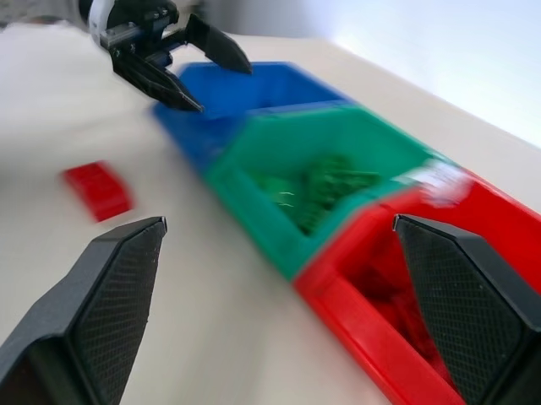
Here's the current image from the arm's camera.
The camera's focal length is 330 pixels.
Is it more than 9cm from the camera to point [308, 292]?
Yes.
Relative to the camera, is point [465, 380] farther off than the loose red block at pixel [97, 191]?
No.
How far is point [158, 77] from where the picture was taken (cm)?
In camera coordinates, point [158, 77] has a depth of 24.3cm.
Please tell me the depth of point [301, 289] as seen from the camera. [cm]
In this image, the depth of point [301, 289] is roughly 21.5cm.
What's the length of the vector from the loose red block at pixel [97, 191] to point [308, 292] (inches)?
The estimated distance from point [308, 292] to the loose red block at pixel [97, 191] is 7.0in.
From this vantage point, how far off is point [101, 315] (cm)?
Seen from the camera, point [101, 315] lies at a depth of 6.2cm.
